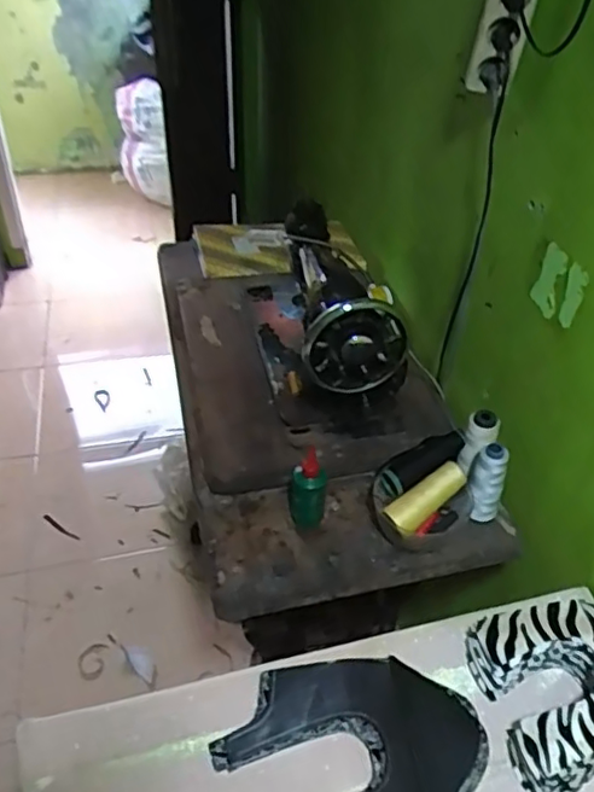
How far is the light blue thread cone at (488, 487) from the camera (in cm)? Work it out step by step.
Endpoints: (495, 442), (477, 522)
Physical span ≈ 10.5 cm
Span in pixels = sqrt((495 - 477)^2 + (522 - 442)^2) = 82 px
Focal length ≈ 690 px
Distance = focal length * physical span / span in pixels = 690 * 10.5 / 82 = 88.4 cm
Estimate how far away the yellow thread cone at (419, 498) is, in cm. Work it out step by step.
Endpoints: (393, 525), (463, 472)
Physical span ≈ 10.9 cm
Span in pixels = sqrt((463 - 393)^2 + (525 - 472)^2) = 88 px
Distance = focal length * physical span / span in pixels = 690 * 10.9 / 88 = 85.5 cm
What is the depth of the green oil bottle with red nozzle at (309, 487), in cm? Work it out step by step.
Endpoints: (310, 446), (305, 530)
Physical span ≈ 10.5 cm
Span in pixels = sqrt((310 - 305)^2 + (530 - 446)^2) = 84 px
Distance = focal length * physical span / span in pixels = 690 * 10.5 / 84 = 86.2 cm
